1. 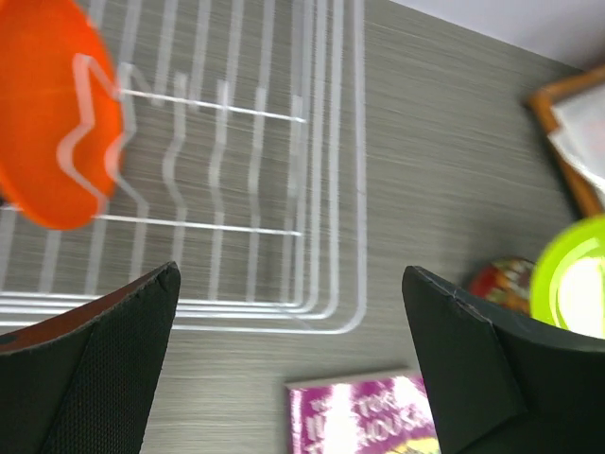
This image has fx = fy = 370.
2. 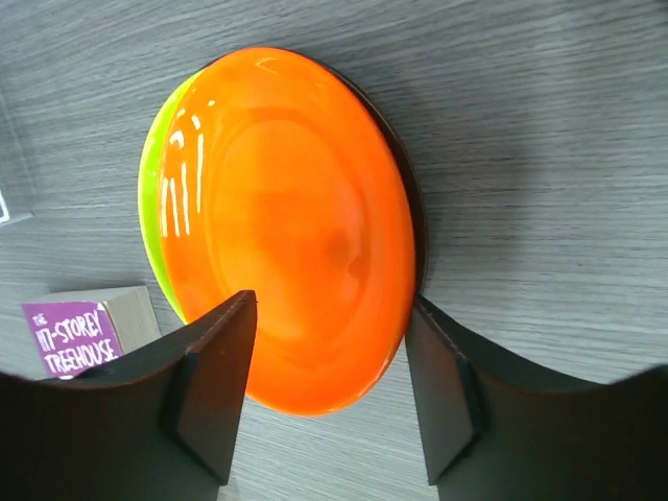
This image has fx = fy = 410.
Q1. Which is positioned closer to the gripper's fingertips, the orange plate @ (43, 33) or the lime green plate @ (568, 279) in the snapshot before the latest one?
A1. The orange plate.

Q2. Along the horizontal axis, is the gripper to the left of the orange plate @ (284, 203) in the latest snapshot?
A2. No.

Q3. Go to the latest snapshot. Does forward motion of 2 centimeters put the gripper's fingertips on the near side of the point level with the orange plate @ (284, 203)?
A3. Yes.

